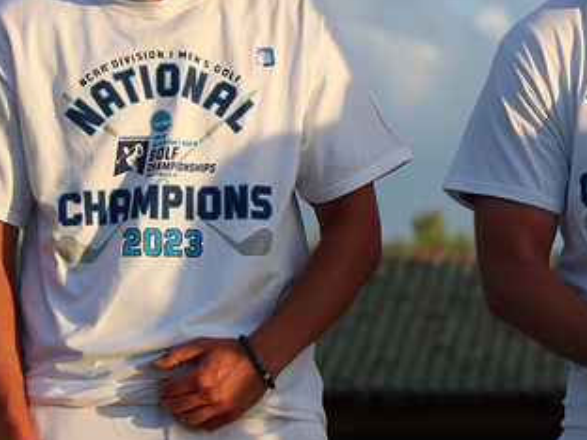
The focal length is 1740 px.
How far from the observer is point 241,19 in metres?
3.61

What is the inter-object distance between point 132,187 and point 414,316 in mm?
21506

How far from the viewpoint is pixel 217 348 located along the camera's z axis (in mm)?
3407

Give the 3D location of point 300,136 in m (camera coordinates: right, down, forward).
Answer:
(0.01, -0.17, 3.60)

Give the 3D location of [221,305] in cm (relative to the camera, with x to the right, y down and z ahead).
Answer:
(-14, 17, 349)

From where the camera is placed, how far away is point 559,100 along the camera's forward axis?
363cm

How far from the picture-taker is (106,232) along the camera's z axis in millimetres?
3517

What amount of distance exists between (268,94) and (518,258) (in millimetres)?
612

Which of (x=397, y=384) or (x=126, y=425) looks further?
(x=397, y=384)

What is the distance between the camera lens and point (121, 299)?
348cm

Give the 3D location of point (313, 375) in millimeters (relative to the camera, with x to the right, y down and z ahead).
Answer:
(42, 320, 3633)

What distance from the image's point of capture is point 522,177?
142 inches

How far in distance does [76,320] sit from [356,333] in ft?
68.6

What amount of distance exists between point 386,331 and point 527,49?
20.8 metres

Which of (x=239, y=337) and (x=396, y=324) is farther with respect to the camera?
(x=396, y=324)

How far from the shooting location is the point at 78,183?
3542mm

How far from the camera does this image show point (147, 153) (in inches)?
139

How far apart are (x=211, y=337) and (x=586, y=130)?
88cm

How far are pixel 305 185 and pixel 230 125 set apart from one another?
0.70 ft

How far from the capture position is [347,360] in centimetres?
2323
